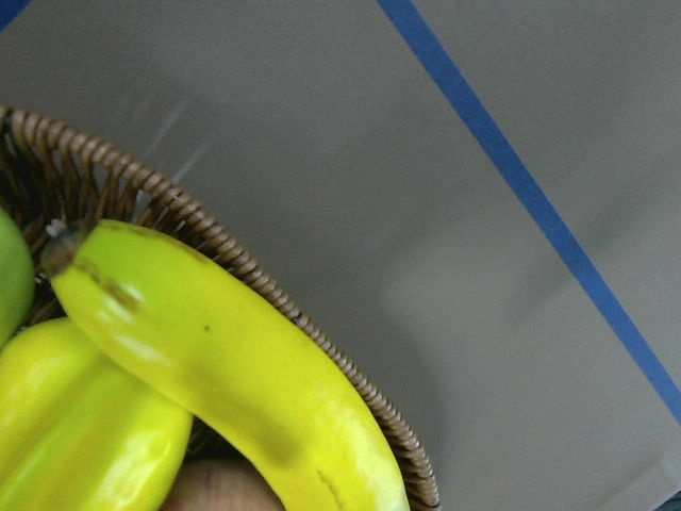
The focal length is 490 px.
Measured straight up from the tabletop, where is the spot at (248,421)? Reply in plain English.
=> The spot at (248,421) is 0.079 meters above the tabletop.
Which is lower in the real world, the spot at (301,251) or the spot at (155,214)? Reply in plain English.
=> The one that's lower is the spot at (301,251).
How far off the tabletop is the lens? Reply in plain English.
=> The camera is 0.196 meters above the tabletop.
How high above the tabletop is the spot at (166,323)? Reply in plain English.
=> The spot at (166,323) is 0.080 meters above the tabletop.
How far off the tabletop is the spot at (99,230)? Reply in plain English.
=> Relative to the tabletop, the height of the spot at (99,230) is 0.069 meters.
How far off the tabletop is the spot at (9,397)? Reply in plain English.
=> Measured up from the tabletop, the spot at (9,397) is at 0.063 meters.
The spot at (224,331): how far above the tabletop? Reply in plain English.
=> Relative to the tabletop, the height of the spot at (224,331) is 0.077 meters.
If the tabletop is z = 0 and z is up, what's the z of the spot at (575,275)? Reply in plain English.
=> The spot at (575,275) is 0.000 meters above the tabletop.
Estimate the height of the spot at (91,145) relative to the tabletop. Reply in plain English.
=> The spot at (91,145) is 0.041 meters above the tabletop.
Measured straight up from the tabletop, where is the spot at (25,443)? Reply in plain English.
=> The spot at (25,443) is 0.069 meters above the tabletop.
